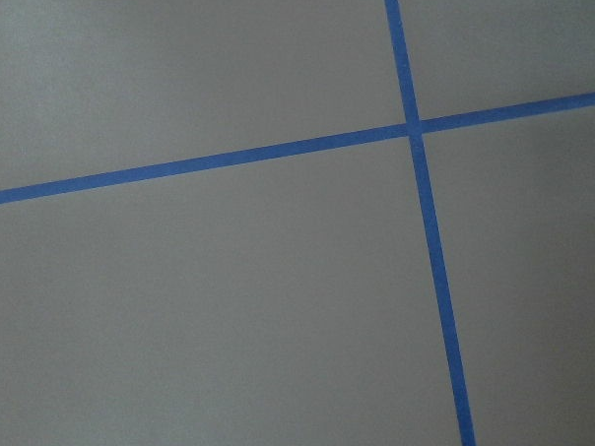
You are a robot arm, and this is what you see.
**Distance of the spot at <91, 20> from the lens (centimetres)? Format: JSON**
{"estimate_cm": 35.8}

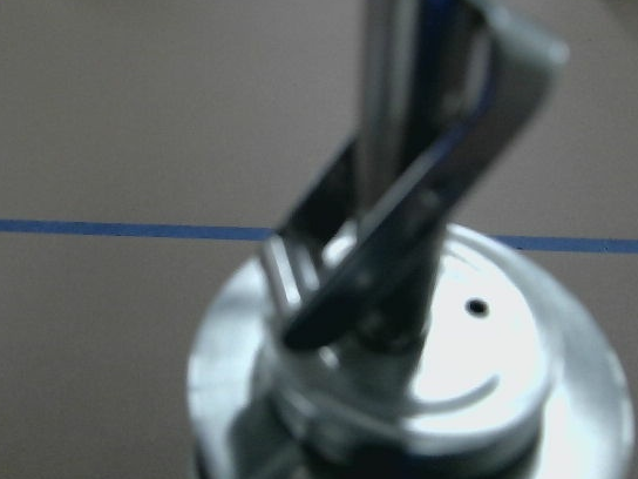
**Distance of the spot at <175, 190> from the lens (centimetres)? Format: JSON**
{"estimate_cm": 33.9}

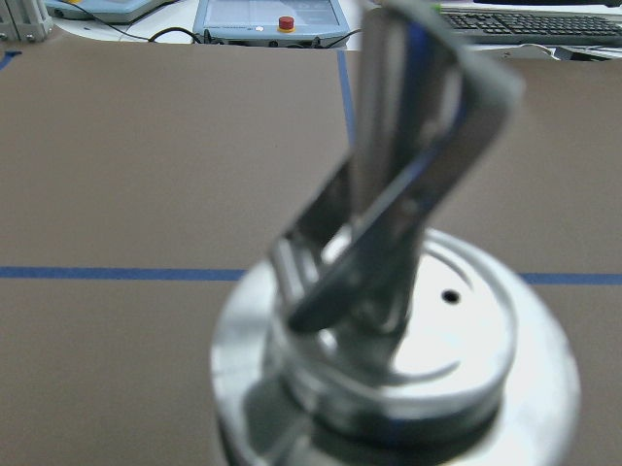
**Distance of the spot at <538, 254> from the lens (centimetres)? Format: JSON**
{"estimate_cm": 33.9}

